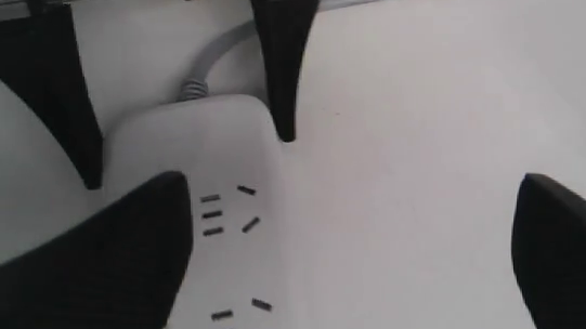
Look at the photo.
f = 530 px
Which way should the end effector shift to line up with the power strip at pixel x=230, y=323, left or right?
Left
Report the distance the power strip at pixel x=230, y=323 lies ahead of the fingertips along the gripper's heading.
Approx. 5.2 centimetres
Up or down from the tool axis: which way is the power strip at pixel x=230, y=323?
Down
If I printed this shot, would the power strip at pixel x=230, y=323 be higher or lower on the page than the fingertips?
Lower
